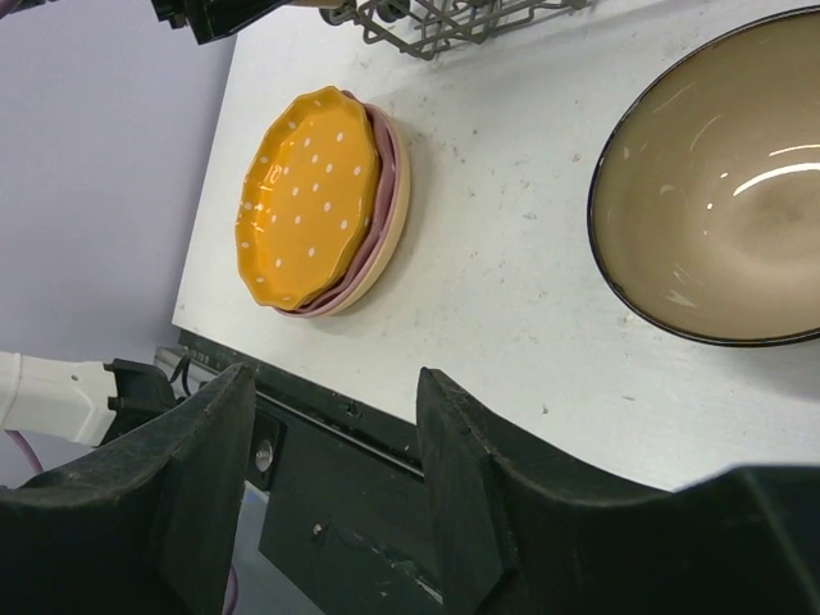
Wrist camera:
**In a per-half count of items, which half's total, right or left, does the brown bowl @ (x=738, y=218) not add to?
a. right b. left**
b

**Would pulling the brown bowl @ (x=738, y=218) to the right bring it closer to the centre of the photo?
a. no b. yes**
a

